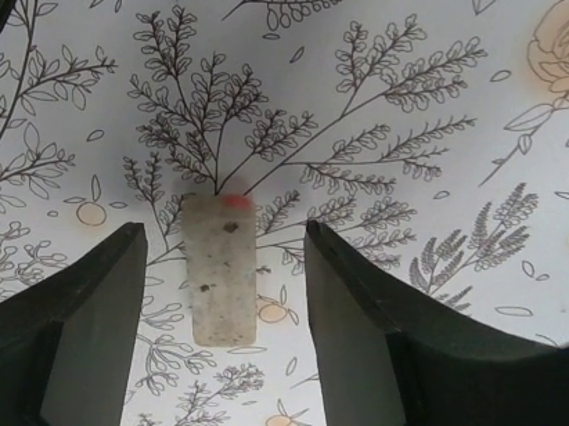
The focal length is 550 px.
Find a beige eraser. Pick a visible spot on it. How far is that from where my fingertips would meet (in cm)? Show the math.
Where the fingertips would meet: at (223, 233), depth ≈ 14.9 cm
Beige eraser: at (219, 269), depth ≈ 15.7 cm
Forward = object depth − fingertip depth = 15.7 − 14.9 = 0.8 cm
Right of the fingertips ≈ -0.1 cm
Down from the fingertips ≈ 1.1 cm
Straight-line distance = √(forward² + right² + down²) = √(0.8² + (-0.1)² + 1.1²) = 1.4 cm
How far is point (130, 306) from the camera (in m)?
0.12
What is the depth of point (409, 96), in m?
0.14
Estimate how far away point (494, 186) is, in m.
0.15
